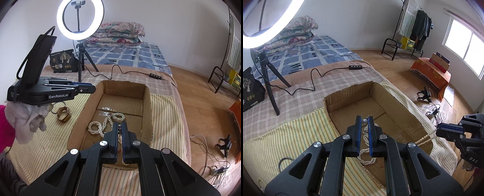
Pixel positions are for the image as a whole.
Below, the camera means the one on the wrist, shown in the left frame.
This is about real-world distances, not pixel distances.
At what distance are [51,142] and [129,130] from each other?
0.812ft

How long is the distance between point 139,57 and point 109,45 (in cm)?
51.7

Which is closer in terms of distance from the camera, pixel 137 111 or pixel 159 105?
pixel 137 111

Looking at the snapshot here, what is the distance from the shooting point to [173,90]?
0.395 m

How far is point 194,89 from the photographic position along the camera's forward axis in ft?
3.171

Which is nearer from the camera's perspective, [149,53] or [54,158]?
[54,158]

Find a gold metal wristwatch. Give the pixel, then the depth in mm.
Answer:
(63, 114), 296 mm

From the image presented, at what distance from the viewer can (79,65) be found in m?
0.423

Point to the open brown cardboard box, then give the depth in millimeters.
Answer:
[146,105], 274 millimeters

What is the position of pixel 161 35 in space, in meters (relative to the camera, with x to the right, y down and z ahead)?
(0.646, -0.977, 1.150)

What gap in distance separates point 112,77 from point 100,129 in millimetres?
289

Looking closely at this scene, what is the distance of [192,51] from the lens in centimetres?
112.3

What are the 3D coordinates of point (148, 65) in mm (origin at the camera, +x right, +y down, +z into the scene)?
(193, -226, 619)

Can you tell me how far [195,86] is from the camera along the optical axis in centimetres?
101.8

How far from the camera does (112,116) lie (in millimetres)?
278

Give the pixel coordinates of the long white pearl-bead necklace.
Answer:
(105,123)

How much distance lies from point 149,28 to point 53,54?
135.5 centimetres

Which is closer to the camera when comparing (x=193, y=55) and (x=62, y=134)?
(x=62, y=134)

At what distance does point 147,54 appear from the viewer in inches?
33.78

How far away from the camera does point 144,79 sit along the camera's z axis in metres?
0.453
